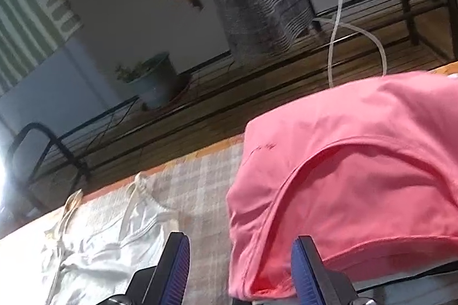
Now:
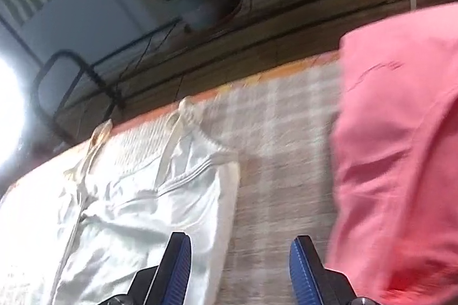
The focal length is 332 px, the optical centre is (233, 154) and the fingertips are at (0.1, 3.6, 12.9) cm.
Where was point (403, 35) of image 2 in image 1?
[281, 122]
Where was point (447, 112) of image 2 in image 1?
[297, 175]
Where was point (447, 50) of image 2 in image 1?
[310, 129]
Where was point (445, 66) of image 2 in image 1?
[305, 142]
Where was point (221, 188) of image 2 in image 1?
[165, 239]
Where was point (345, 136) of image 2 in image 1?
[233, 196]
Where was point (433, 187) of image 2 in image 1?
[290, 224]
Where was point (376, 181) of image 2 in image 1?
[251, 223]
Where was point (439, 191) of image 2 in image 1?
[295, 226]
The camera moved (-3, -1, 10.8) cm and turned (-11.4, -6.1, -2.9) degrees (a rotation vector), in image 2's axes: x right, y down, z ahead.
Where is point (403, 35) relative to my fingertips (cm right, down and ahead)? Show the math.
Same point in image 1: (281, 122)
Lens distortion: too large to triangulate
Depth ≈ 19.3 cm
Right of the camera ≈ 11.5 cm
Down from the camera ≈ -8.0 cm
From the fingertips = (right, down, depth) - fingertips = (11.5, -8.0, 19.3) - (0.1, 3.6, 12.9) = (11.4, -11.6, 6.4) cm
Between the fingers? no
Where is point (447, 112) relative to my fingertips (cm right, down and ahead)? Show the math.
Same point in image 1: (297, 175)
Lens distortion: too large to triangulate
Depth ≈ 14.3 cm
Right of the camera ≈ 10.9 cm
Down from the camera ≈ -2.1 cm
From the fingertips = (right, down, depth) - fingertips = (10.9, -2.1, 14.3) - (0.1, 3.6, 12.9) = (10.8, -5.7, 1.4) cm
Between the fingers? no
